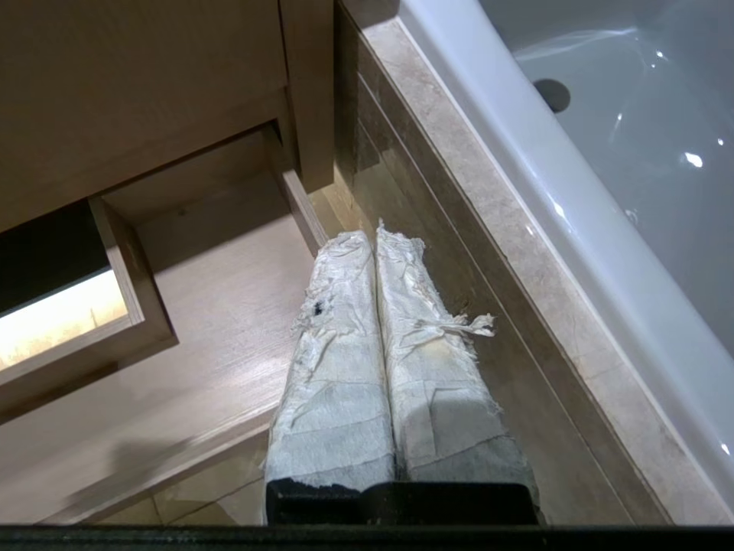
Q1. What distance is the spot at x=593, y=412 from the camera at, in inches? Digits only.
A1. 16.8

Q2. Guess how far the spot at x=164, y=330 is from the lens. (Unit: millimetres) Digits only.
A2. 693

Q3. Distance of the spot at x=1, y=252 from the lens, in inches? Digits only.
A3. 29.6

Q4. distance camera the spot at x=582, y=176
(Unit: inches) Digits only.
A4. 17.7

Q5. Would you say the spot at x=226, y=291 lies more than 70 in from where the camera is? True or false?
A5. false

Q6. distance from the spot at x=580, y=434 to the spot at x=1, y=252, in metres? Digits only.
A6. 0.864

